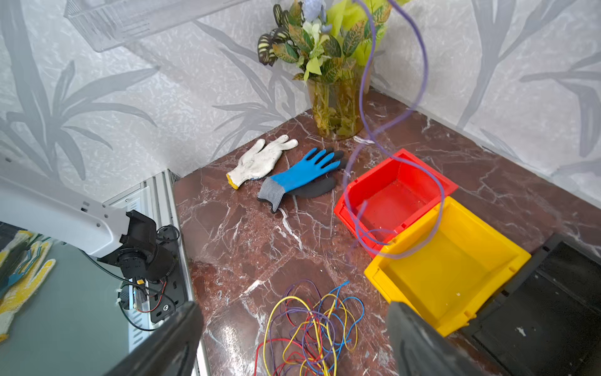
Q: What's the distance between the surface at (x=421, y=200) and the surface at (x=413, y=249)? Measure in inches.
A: 4.3 inches.
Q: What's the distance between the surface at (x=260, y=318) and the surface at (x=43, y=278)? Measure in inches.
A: 22.1 inches.
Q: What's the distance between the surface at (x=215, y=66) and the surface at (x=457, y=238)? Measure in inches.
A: 26.2 inches.
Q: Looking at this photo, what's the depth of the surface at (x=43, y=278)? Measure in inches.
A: 20.0 inches.
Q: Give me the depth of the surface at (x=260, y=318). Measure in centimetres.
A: 37.8 centimetres.
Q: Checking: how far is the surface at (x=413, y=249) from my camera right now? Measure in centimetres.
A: 38.9 centimetres.
